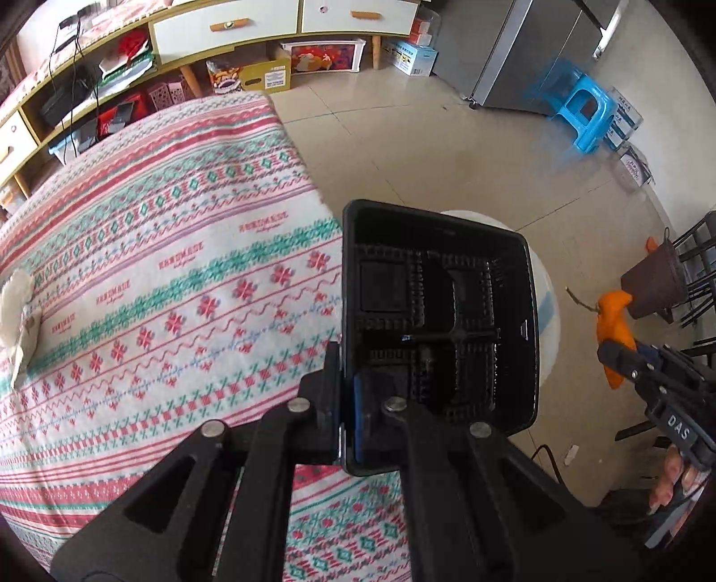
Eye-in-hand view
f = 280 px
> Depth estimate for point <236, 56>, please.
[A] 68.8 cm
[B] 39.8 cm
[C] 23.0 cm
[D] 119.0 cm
A
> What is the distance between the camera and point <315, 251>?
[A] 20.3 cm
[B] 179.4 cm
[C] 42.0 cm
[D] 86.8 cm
A
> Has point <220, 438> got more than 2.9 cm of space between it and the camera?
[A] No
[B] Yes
B
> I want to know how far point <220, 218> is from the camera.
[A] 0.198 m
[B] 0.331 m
A
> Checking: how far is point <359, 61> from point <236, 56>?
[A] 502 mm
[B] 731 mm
A
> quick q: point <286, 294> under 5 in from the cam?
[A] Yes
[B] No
B
